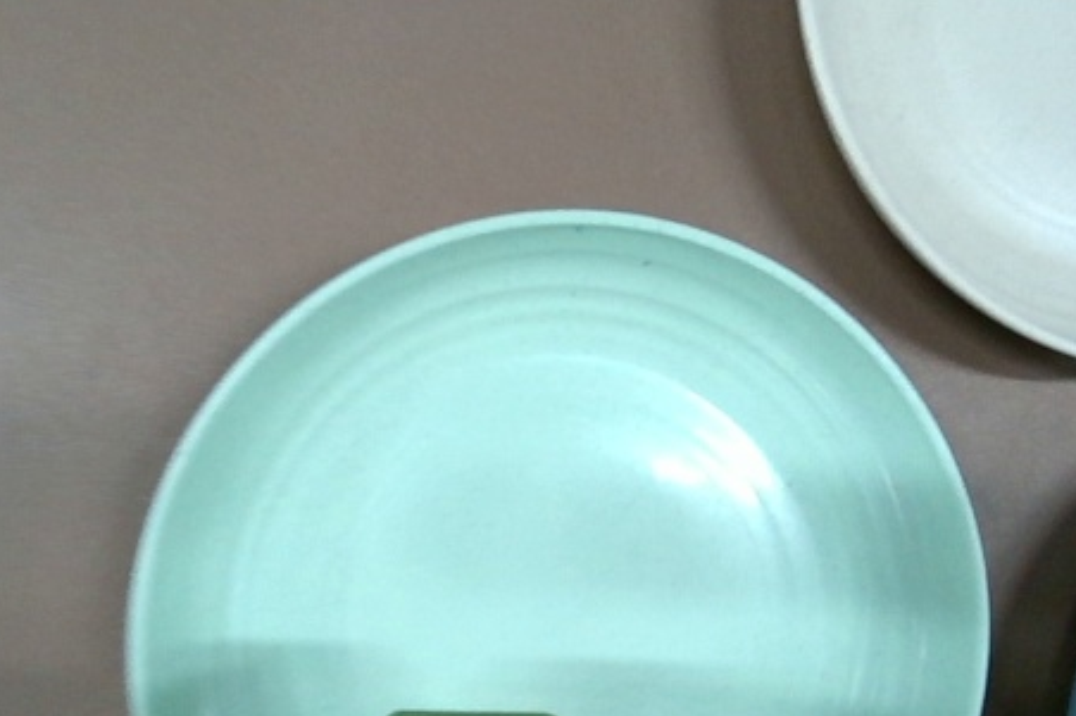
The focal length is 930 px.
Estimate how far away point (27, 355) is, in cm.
22.5
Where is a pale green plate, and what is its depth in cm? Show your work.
Pixel: (579, 467)
Edges: (149, 522), (981, 577)
Size in the image = √((981 − 149)² + (577 − 522)²) = 834 px
Real size ≈ 19.2 cm
Depth = focal length × real size ÷ size in the image = 930 × 19.2 ÷ 834 = 21.4 cm
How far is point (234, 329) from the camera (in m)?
0.23
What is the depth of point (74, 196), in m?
0.22
